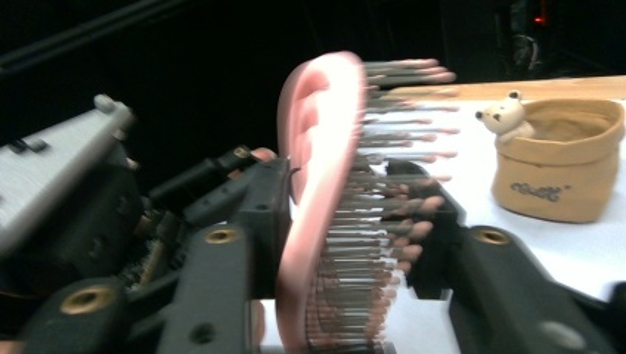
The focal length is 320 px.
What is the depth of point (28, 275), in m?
0.098
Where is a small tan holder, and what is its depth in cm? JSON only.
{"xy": [557, 165], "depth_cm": 22.4}
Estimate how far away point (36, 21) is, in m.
0.838
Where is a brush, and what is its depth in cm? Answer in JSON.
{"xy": [359, 223], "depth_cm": 8.4}
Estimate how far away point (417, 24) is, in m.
1.360
